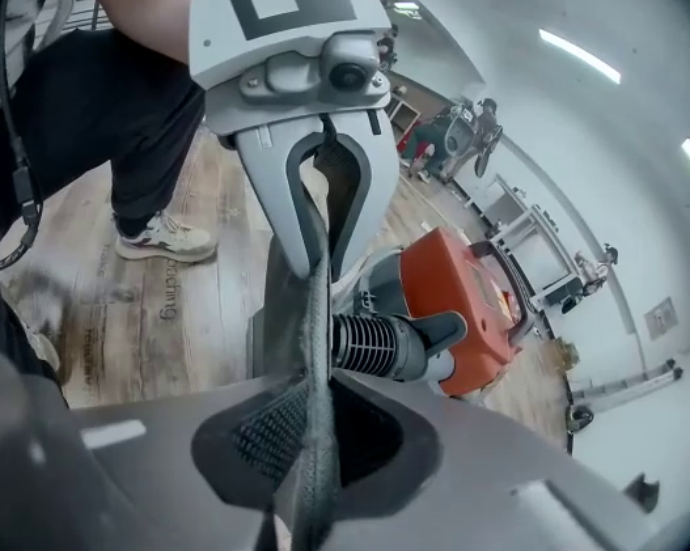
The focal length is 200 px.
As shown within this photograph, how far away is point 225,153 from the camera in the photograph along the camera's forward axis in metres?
0.718

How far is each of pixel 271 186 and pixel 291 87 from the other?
0.189 feet

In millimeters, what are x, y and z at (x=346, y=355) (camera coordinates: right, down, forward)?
(2, 59, 140)

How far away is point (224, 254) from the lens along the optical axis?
0.505 meters

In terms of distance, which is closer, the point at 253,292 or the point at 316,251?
the point at 316,251

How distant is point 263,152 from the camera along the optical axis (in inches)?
3.72

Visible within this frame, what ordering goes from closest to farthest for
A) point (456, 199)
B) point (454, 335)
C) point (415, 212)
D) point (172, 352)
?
point (454, 335)
point (172, 352)
point (415, 212)
point (456, 199)

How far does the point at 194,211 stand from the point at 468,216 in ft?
10.721

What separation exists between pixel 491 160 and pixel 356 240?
4.804 m

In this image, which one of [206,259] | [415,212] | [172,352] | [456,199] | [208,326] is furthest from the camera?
[456,199]

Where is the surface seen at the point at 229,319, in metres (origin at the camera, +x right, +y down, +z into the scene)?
(-0.279, 0.111, 0.431)

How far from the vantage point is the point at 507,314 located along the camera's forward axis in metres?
0.253

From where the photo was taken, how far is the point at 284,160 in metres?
0.100

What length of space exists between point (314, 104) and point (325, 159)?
0.052 meters

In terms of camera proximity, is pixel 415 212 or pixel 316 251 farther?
pixel 415 212

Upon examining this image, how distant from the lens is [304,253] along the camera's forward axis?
124 millimetres

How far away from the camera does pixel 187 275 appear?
41.9 cm

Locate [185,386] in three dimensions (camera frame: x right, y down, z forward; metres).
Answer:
(-0.326, 0.237, 0.307)

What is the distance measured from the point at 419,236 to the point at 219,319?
1213mm

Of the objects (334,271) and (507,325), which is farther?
(507,325)

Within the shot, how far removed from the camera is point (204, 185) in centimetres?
57.8

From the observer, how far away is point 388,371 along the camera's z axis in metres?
0.159

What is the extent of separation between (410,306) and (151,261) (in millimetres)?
592
